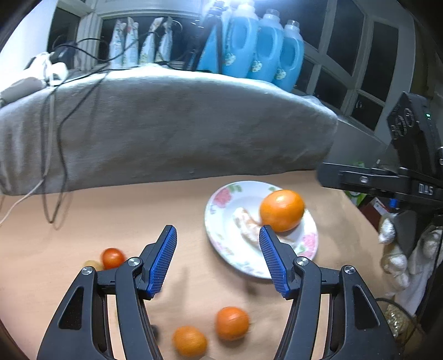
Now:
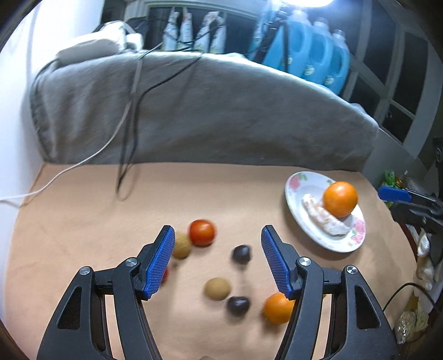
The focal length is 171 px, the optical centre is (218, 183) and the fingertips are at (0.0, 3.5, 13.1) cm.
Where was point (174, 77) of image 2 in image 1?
[80, 106]
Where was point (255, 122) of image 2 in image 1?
[171, 136]
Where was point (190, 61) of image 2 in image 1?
[91, 86]
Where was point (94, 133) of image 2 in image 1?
[33, 166]
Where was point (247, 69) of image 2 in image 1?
[149, 81]
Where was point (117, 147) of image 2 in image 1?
[54, 177]
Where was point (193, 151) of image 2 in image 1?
[115, 174]
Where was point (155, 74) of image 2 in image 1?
[66, 106]
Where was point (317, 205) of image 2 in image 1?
[249, 221]
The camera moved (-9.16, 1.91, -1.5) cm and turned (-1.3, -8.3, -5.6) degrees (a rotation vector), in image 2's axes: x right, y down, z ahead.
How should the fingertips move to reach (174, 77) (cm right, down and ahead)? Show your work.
Same point in image 1: (80, 106)
Lens distortion: too large to triangulate
Estimated depth ≈ 19.8 cm
Right of the camera ≈ -6.1 cm
Down from the camera ≈ -14.7 cm
From the fingertips = (right, down, depth) - fingertips = (-6.1, -14.7, 19.8) - (0.0, 3.5, 13.1) = (-6.1, -18.2, 6.7) cm
Between the fingers? no
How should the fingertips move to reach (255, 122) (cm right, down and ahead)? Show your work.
Same point in image 1: (171, 136)
Lens distortion: too large to triangulate
Estimated depth ≈ 27.1 cm
Right of the camera ≈ 6.3 cm
Down from the camera ≈ -10.4 cm
From the fingertips = (right, down, depth) - fingertips = (6.3, -10.4, 27.1) - (0.0, 3.5, 13.1) = (6.3, -13.9, 14.0) cm
Between the fingers? no
